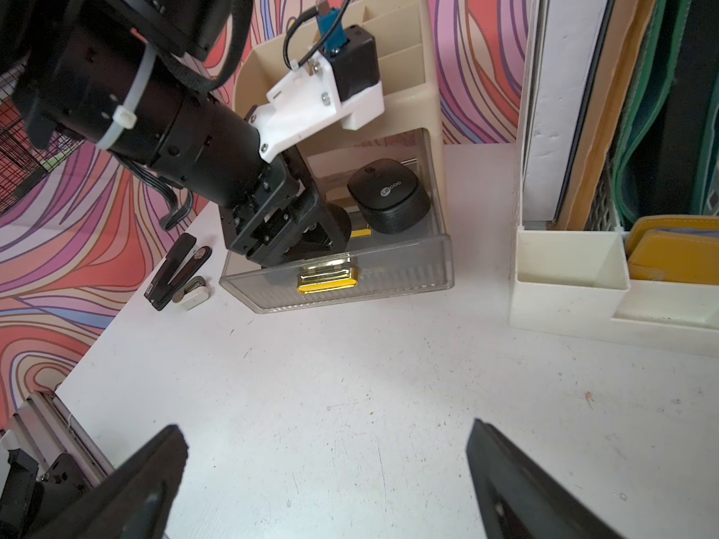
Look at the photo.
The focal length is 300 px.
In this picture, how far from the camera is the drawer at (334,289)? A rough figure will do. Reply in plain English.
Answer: The z-distance from the camera to the drawer at (334,289) is 26 centimeters.
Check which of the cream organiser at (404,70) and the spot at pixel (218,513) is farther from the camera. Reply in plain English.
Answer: Given the cream organiser at (404,70) and the spot at pixel (218,513), the farther one from the lens is the spot at pixel (218,513).
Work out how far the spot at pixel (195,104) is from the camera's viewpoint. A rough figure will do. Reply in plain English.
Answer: The spot at pixel (195,104) has a depth from the camera of 17 centimeters.
